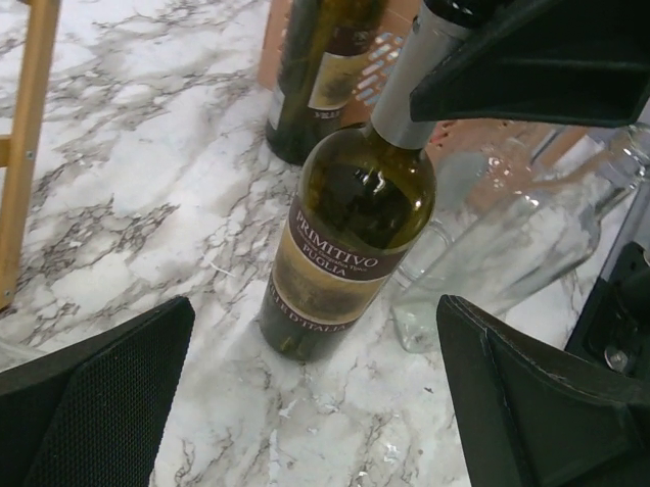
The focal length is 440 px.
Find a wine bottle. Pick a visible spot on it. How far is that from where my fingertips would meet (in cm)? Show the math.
Where the fingertips would meet: pixel (313, 306), depth ≈ 14.9 cm
Wine bottle: pixel (332, 26), depth ≈ 34.0 cm
Ahead = object depth − fingertip depth = 34.0 − 14.9 = 19.1 cm
Right of the fingertips ≈ 0.5 cm
Down from the fingertips ≈ -19.2 cm
Straight-line distance = √(ahead² + right² + down²) = √(19.1² + 0.5² + (-19.2)²) = 27.1 cm
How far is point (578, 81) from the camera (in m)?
0.151
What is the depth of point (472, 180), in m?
0.372
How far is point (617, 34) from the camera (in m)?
0.141
